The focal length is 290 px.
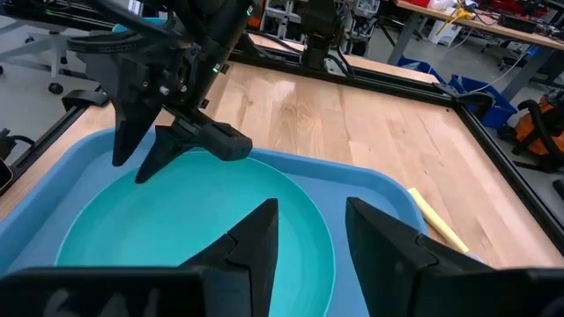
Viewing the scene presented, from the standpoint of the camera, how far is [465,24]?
2002 mm

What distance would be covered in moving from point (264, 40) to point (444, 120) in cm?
47.2

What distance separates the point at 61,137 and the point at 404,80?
2.303 ft

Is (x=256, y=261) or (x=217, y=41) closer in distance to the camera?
(x=256, y=261)

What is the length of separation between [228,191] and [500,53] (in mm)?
4908

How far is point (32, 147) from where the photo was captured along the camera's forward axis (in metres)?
0.35

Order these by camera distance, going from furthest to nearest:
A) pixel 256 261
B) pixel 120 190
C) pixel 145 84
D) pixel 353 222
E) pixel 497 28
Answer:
pixel 497 28 > pixel 120 190 > pixel 145 84 > pixel 353 222 > pixel 256 261

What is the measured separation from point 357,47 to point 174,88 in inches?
90.54

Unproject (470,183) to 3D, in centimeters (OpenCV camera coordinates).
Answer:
(32.5, 4.1, 48.9)

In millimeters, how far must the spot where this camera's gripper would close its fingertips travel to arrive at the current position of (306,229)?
224

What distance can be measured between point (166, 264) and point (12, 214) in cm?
15.0

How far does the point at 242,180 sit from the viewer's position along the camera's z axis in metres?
0.36

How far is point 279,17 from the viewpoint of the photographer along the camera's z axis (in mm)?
2067

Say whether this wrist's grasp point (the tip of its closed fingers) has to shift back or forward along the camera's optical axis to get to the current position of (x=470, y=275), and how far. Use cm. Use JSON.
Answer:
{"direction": "back", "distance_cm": 6.4}

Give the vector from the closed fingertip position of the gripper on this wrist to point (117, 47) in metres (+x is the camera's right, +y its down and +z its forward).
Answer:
(-0.128, -0.099, 0.092)

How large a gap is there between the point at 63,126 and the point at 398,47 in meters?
2.60

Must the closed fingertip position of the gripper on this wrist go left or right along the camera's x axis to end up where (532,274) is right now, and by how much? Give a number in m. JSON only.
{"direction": "right", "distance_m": 0.020}

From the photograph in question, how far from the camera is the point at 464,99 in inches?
26.61

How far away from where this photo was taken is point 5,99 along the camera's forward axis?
5.156 feet

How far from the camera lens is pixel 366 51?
88.78 inches

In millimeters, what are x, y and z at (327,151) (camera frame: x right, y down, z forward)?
(74, -13, 470)

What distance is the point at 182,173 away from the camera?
1.123 feet

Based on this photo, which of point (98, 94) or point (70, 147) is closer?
point (70, 147)

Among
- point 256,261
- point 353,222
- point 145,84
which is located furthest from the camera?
point 145,84

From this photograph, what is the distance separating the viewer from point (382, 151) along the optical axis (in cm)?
50.4

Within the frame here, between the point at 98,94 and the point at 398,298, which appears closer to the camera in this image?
the point at 398,298

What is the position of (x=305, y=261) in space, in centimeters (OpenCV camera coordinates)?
(2.5, 10.9, 30.5)
